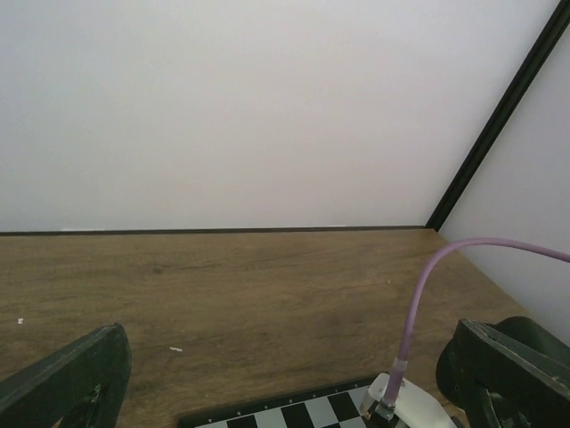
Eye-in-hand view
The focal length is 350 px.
* **sideways and up-down fingertip shift to the chessboard at (331, 406) (centimeters):** 5.1 right; 30.7 down
